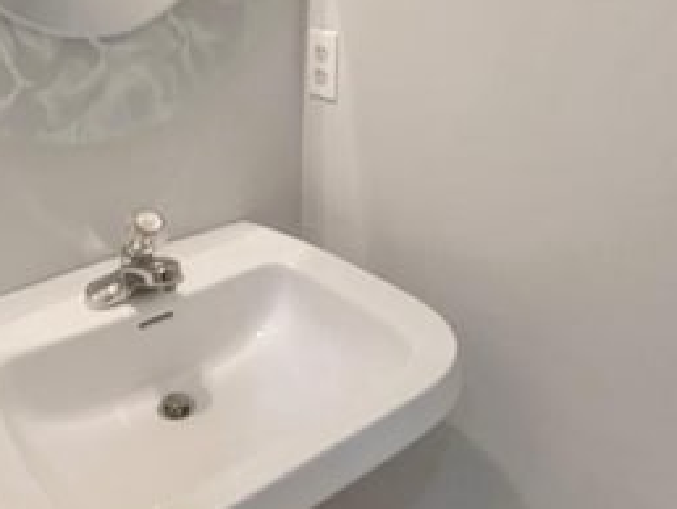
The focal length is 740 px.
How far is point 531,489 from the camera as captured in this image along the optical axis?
118 cm

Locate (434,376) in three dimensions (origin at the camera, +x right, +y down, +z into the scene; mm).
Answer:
(104, 136, 911)

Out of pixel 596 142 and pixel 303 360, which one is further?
pixel 303 360

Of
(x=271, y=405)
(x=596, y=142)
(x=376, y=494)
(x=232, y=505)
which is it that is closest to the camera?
(x=232, y=505)

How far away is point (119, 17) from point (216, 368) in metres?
0.54

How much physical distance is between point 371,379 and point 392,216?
0.93 ft

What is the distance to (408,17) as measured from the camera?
1.05 meters

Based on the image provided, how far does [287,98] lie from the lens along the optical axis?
48.3 inches

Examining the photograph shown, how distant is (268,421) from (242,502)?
13.0 inches

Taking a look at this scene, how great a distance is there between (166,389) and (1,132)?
441 millimetres

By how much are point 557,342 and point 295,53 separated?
0.59 m

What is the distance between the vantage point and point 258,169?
124 centimetres

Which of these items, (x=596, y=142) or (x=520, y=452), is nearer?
(x=596, y=142)

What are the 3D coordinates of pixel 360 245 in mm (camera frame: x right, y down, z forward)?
(30, -23, 1288)

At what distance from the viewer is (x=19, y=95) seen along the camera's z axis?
90cm

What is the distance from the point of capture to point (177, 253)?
1143 mm

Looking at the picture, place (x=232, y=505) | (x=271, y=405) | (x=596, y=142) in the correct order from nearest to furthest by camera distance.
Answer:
(x=232, y=505)
(x=596, y=142)
(x=271, y=405)

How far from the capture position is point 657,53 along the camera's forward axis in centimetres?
83

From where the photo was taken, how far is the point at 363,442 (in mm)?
837

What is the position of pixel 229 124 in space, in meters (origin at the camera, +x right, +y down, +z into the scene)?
(-0.18, -0.21, 1.15)

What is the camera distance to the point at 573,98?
92 cm

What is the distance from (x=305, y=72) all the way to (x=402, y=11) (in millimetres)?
233
